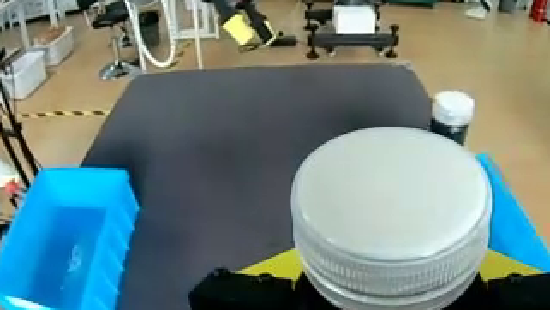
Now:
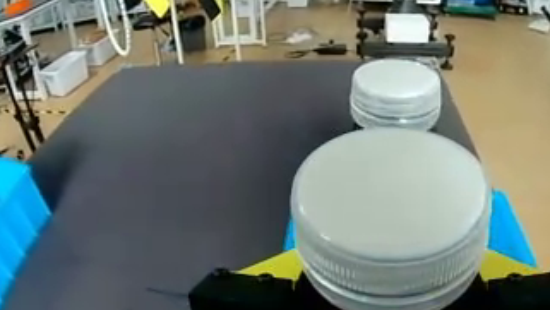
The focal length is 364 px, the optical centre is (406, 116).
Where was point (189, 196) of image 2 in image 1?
[263, 178]
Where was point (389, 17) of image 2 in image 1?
[338, 10]
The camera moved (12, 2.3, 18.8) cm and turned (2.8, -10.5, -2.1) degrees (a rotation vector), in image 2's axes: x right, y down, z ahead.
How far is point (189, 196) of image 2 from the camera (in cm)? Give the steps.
In image 1: (263, 178)
Lens distortion: too large to triangulate
Depth by eye ≈ 34.5 cm
